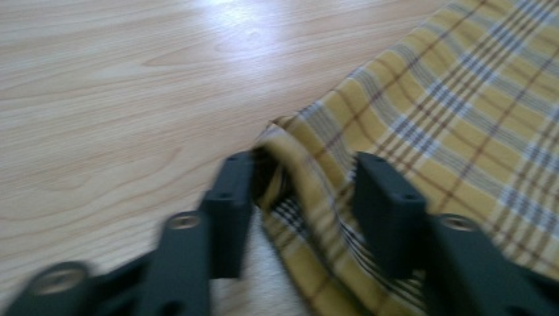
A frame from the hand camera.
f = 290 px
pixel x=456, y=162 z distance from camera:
4.2 in.
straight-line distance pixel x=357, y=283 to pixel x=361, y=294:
0.1 in.
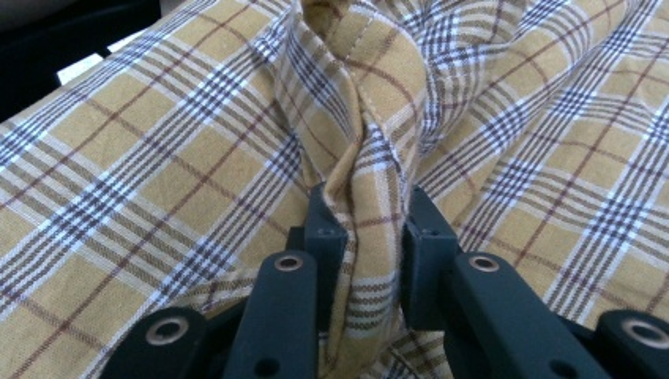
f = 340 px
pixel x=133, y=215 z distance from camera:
4.1 in.
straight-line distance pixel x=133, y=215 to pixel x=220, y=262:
1.2 in.
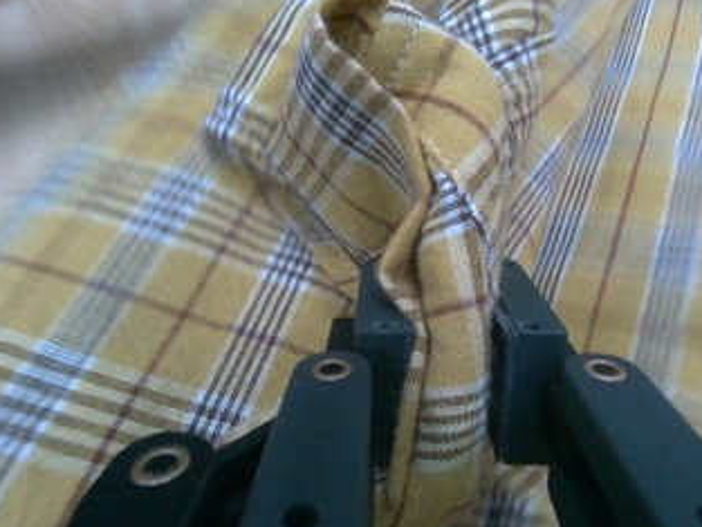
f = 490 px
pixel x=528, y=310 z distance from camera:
3.1 in.
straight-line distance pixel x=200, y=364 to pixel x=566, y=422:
4.9 in.
